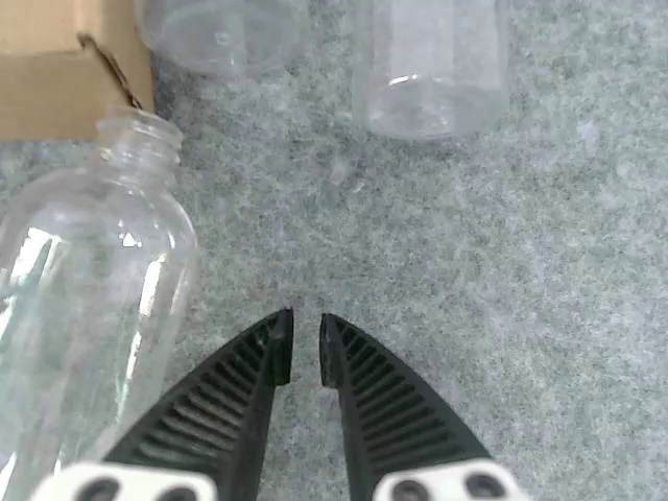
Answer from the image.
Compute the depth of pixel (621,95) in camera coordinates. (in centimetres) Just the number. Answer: 17.0
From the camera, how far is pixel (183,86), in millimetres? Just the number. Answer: 137
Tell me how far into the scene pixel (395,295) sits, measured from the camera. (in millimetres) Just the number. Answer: 146
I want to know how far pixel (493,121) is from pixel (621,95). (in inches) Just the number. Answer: 2.1
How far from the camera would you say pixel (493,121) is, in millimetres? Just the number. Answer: 158
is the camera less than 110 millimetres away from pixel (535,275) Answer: no
